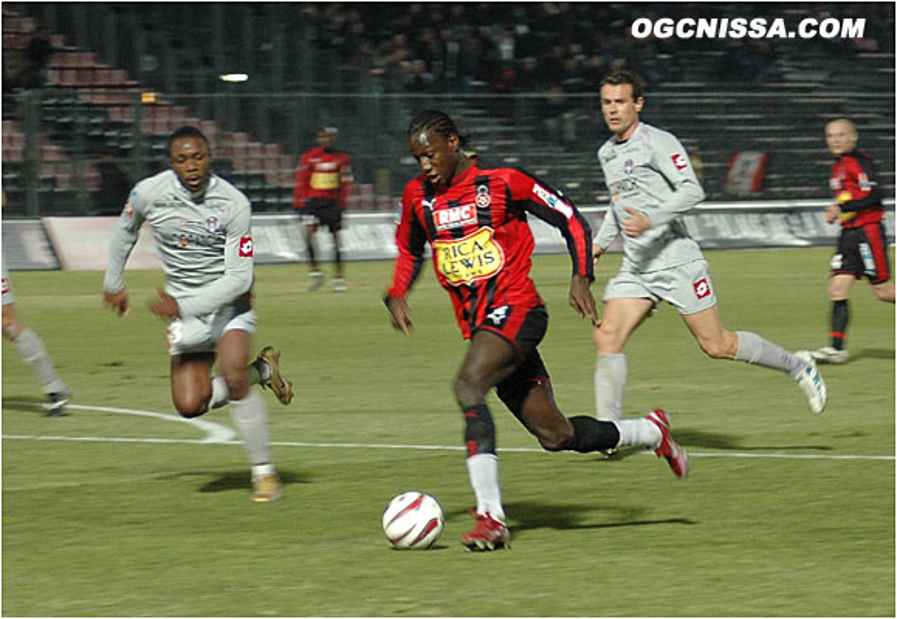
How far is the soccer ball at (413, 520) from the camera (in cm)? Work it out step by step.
Opposite edges: (381, 520), (444, 520)
True size ≈ 27.6 cm
Apparent size = 444 - 381 = 63 px
Focal length ≈ 3210 px
Distance = focal length × true size / apparent size = 3210 × 27.6 / 63 = 1406.3 cm
